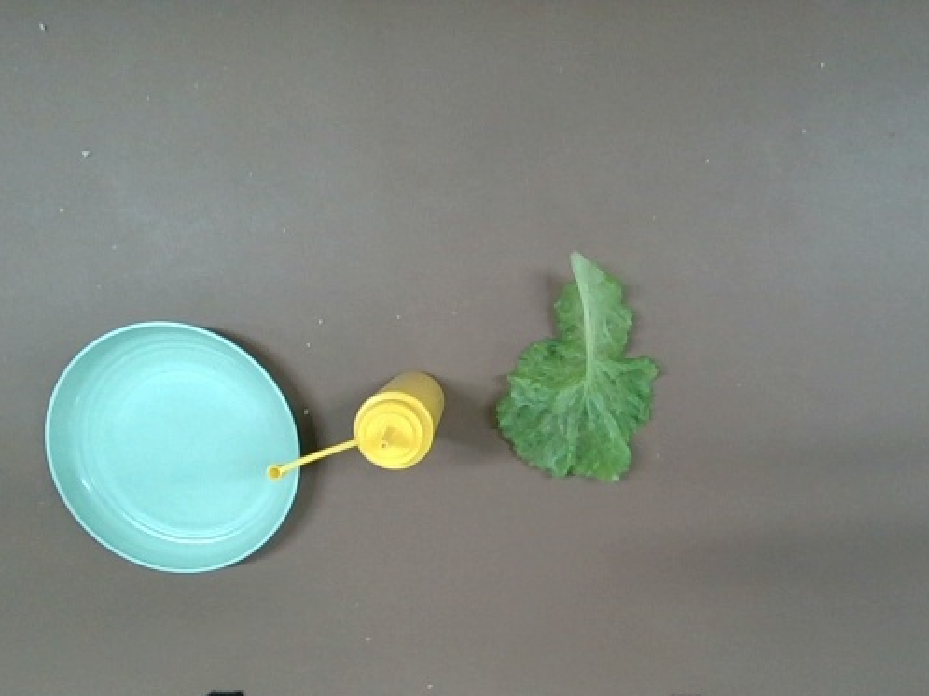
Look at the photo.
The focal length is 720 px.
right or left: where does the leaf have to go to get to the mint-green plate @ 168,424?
Left.
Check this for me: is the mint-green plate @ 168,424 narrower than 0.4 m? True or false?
True.
